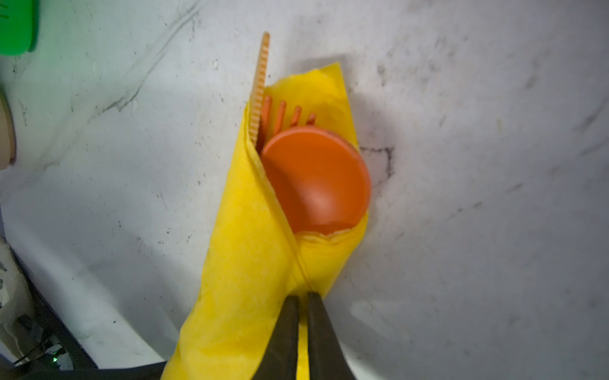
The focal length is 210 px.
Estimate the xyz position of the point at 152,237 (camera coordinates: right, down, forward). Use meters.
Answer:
(-0.105, 0.035, 0.150)

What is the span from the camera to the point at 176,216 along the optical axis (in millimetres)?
134

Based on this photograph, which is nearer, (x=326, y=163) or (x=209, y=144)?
(x=326, y=163)

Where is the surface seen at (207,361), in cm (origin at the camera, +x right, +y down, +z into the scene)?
(-4.0, 7.2, 9.3)

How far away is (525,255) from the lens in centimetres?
6.3

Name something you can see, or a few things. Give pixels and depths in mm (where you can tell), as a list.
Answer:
- orange spoon bowl [316, 178]: 76 mm
- thin serrated orange strip [260, 86]
- napkin [243, 263]: 79 mm

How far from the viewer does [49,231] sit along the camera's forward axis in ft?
0.81

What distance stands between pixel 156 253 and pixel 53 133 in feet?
0.57

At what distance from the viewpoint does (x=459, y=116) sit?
0.214 ft

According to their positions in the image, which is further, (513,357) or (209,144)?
(209,144)

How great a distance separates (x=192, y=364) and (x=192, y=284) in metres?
0.05

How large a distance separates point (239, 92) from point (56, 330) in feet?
1.25

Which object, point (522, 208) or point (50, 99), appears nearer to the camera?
point (522, 208)

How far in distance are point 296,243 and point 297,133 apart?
0.04 m

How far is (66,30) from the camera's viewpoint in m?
0.17

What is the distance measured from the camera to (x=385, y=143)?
7.5cm

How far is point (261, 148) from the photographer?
2.93 inches

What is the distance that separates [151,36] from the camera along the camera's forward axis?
0.401ft
